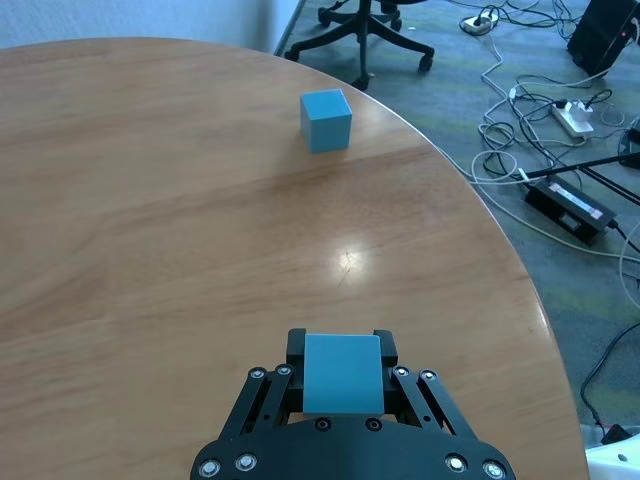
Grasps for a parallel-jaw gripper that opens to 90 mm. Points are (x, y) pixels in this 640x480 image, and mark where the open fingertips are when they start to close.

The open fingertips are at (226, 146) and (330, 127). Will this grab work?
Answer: No

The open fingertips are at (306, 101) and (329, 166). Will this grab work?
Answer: Yes

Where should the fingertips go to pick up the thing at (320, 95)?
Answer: [[288, 136], [358, 125]]

